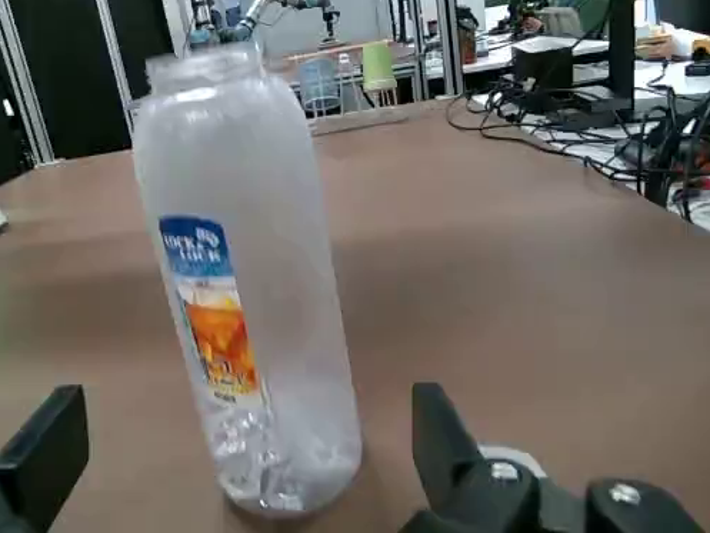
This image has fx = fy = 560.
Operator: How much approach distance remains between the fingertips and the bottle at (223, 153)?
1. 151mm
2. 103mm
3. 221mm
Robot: 2
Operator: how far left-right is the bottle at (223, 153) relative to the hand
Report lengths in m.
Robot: 0.020m left
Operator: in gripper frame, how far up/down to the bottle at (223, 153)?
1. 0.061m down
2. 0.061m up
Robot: 2
